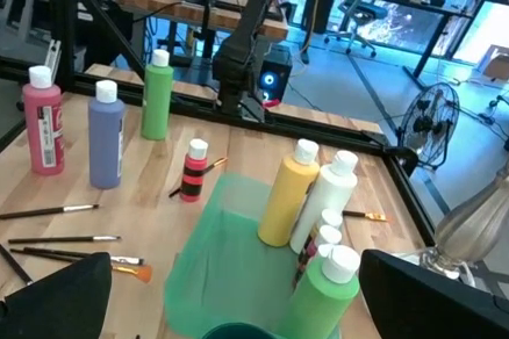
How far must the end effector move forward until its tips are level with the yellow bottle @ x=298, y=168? 14.4 inches
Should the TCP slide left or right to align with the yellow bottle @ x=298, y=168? right
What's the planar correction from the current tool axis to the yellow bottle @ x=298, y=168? 3.9 inches to the right; 2.7 inches down
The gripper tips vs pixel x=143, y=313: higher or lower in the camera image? higher
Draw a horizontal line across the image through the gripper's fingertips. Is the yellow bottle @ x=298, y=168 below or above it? above
